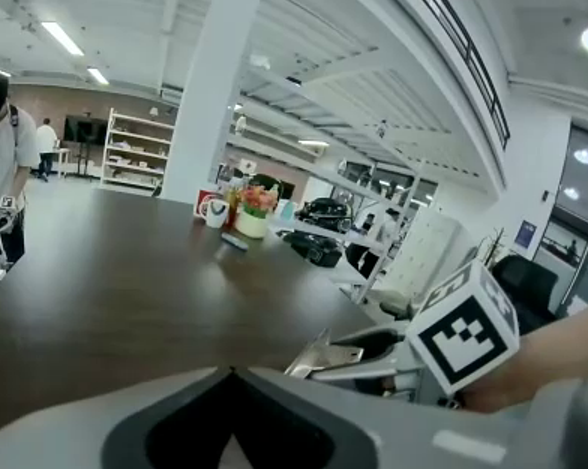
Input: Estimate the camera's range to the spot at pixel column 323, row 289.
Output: 0.640 meters
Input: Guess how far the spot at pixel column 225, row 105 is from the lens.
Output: 1.017 meters
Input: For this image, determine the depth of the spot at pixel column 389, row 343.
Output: 0.260 meters
